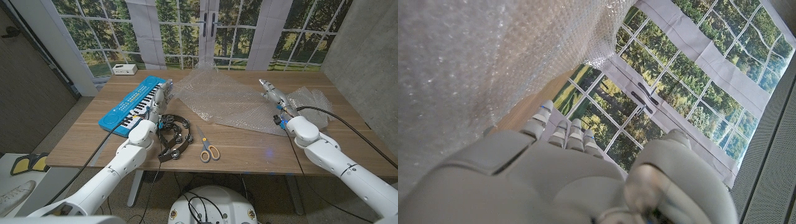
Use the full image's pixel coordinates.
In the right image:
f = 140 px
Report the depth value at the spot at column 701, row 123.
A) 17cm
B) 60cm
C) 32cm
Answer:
B
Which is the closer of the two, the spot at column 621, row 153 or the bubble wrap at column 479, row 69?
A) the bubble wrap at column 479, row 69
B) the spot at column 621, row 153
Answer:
A
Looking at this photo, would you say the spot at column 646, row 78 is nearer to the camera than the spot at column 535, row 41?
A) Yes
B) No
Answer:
B
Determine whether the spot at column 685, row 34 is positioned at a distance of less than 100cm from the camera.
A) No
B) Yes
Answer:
B
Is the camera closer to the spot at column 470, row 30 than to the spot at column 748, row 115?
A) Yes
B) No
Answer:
A
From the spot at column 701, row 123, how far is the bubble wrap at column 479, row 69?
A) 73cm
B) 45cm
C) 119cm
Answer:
A
